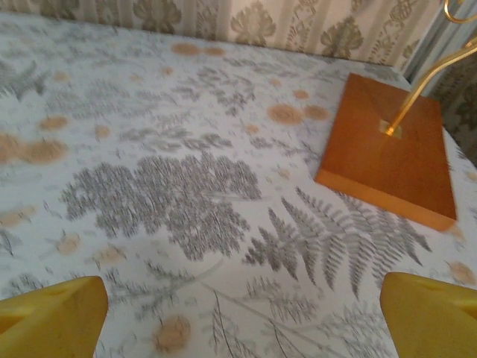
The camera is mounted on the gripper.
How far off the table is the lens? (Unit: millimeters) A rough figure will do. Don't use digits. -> one hundred eighty-nine millimetres
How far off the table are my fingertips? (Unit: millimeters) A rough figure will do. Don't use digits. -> ninety-seven millimetres
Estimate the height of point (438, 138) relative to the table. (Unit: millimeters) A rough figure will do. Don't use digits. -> eighteen millimetres
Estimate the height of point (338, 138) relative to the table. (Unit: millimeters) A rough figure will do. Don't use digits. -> seventeen millimetres
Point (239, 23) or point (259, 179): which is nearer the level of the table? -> point (259, 179)
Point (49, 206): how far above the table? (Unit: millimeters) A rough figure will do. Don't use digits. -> zero millimetres
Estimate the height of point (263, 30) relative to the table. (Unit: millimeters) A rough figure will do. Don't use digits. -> twenty millimetres
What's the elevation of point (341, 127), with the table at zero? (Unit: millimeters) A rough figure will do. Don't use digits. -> seventeen millimetres
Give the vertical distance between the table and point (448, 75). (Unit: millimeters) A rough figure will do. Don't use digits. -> seventeen millimetres
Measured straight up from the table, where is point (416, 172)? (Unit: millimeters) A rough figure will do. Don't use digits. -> eighteen millimetres
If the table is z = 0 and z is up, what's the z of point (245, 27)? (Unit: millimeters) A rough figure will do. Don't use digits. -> twenty-two millimetres
